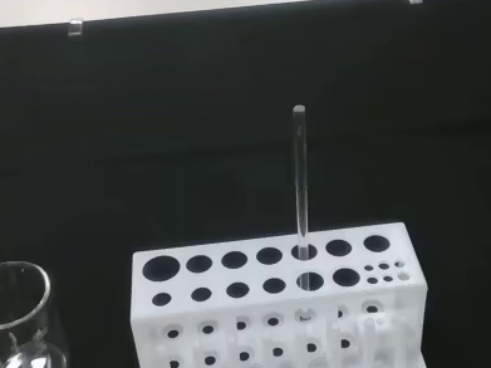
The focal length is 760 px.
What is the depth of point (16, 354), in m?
0.587
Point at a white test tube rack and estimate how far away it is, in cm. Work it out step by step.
Location: (278, 327)
Opposite edges: (135, 339), (424, 301)
Apparent size = sqrt((424 - 135)^2 + (339 - 301)^2) = 291 px
True size: about 22.6 cm
Distance = focal length * true size / apparent size = 760 * 22.6 / 291 = 59.0 cm
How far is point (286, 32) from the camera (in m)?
1.081
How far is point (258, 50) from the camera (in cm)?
104.4
